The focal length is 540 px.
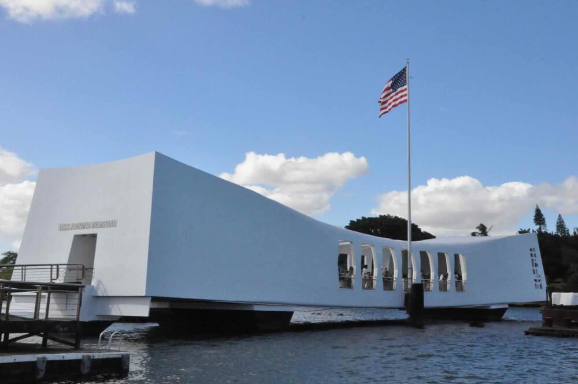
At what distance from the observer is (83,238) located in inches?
714

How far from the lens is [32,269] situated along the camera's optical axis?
17.6 m

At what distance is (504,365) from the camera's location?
547 inches

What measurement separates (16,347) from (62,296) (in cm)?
513

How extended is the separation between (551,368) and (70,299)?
1337 centimetres

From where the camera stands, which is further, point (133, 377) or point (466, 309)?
point (466, 309)

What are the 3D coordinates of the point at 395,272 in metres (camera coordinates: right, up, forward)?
(5.24, -3.95, 26.61)

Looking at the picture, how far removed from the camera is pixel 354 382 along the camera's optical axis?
36.3ft

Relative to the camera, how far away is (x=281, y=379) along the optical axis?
11.2 m

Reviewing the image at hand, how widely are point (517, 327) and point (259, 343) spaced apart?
15881 mm

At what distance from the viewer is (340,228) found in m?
23.8

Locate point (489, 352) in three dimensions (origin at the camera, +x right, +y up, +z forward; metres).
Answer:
(6.06, -4.84, 16.27)

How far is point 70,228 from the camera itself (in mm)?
17875

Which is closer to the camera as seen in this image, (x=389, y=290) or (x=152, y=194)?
(x=152, y=194)

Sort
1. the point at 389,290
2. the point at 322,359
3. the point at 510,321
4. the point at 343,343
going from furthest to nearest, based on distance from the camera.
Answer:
the point at 510,321
the point at 389,290
the point at 343,343
the point at 322,359

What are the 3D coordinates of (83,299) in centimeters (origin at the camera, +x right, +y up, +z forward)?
(-608, -317, 1594)

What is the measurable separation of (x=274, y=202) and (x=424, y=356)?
26.6ft

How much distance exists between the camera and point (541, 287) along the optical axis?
111 feet

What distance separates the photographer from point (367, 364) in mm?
13305

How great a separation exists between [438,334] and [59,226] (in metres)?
14.7

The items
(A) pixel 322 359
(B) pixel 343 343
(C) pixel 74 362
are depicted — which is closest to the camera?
(C) pixel 74 362

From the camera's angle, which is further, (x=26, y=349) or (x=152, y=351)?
(x=152, y=351)

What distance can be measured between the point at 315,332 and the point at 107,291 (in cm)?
860
